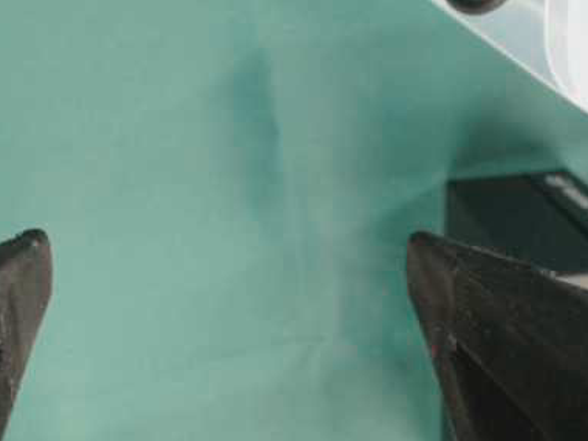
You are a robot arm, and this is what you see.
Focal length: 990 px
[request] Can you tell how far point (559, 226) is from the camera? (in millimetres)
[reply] I'd say 361 millimetres.
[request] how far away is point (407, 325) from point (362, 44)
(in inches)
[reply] Around 4.9 inches, point to point.
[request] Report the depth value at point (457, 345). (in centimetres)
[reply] Close to 14.3 centimetres.
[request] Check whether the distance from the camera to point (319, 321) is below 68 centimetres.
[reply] yes
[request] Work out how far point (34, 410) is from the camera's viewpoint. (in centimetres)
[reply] Its depth is about 40.7 centimetres.
